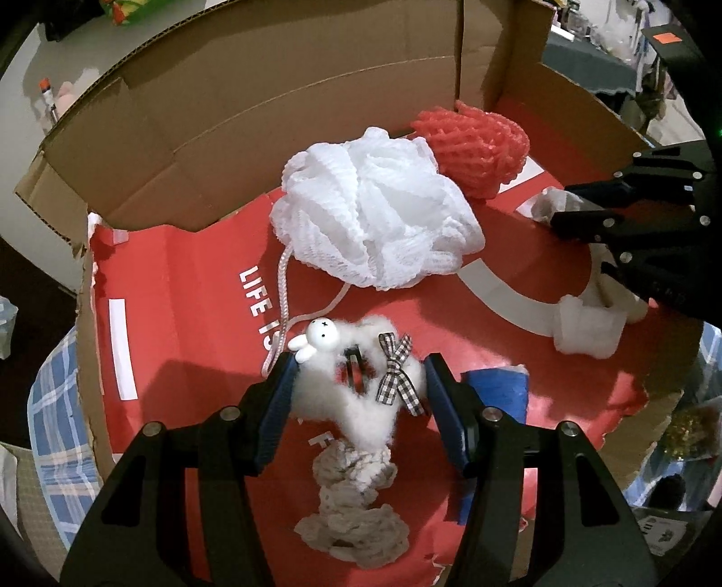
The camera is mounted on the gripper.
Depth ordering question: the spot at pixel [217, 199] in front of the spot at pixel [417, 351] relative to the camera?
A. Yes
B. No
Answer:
B. No
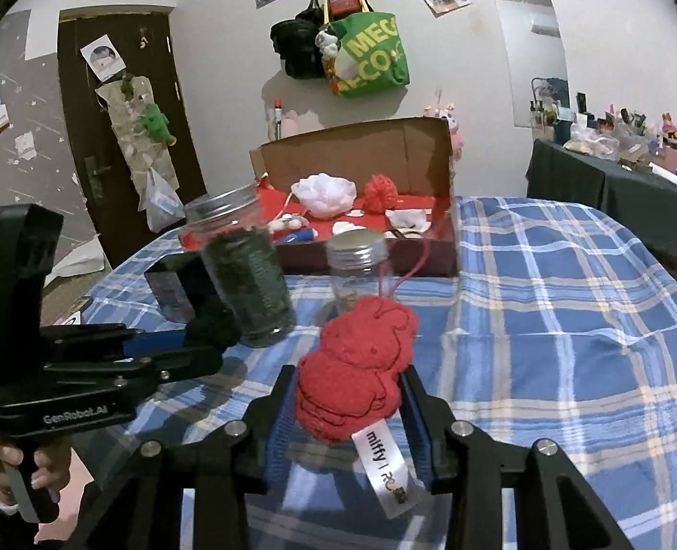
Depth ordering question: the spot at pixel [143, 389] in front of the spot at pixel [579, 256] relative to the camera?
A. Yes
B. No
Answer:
A. Yes
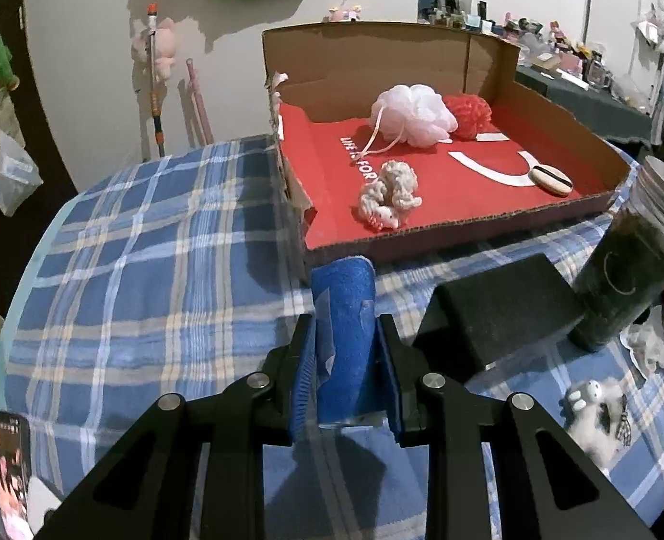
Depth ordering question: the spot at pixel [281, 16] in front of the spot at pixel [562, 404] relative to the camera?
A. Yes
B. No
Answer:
B. No
